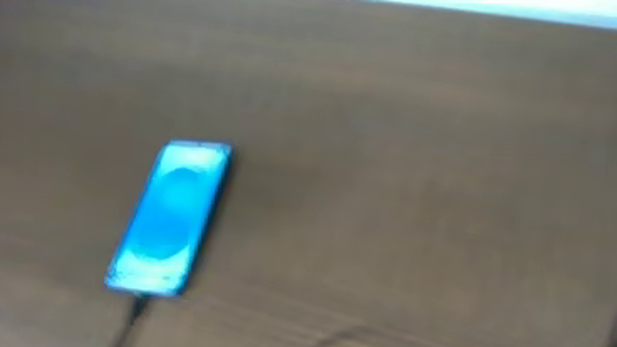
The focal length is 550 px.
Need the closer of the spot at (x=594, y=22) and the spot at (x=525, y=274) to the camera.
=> The spot at (x=525, y=274).
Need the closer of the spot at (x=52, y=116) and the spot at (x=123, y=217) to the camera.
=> The spot at (x=123, y=217).
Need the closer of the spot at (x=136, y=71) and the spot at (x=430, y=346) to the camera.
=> The spot at (x=430, y=346).
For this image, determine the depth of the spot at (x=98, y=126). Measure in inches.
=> 24.8 in.
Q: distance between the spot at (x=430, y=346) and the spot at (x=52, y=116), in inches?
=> 19.2 in.
